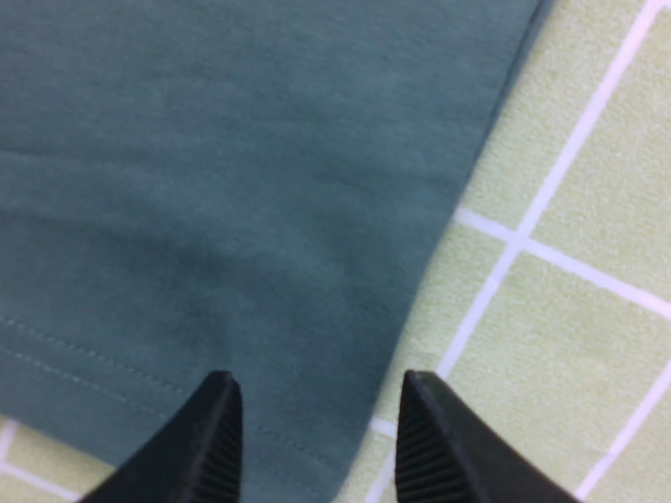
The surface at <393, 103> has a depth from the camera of 12 cm.
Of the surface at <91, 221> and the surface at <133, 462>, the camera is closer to the surface at <133, 462>.
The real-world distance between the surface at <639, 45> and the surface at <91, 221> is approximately 11 cm.
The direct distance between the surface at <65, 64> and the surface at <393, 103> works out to 6 cm.
